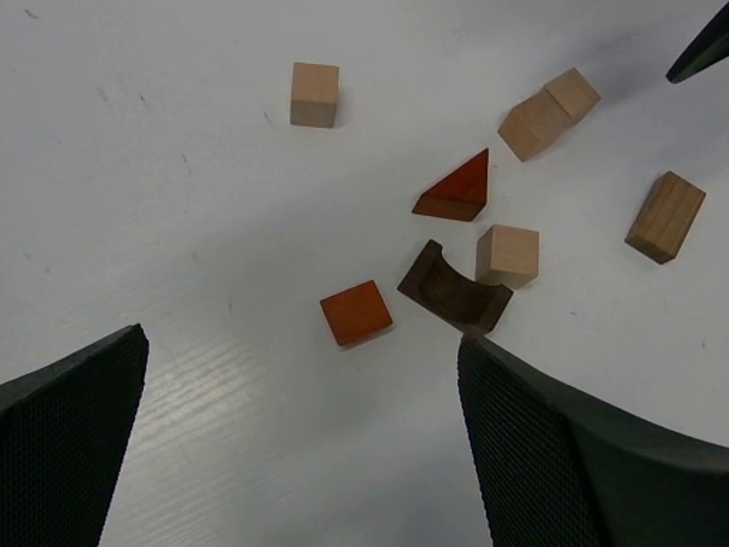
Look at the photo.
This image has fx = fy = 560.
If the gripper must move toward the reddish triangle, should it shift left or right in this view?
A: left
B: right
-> B
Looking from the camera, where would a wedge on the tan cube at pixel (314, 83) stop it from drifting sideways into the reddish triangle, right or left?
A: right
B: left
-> A
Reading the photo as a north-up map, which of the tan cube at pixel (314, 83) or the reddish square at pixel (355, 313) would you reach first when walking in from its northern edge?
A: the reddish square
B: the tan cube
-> B
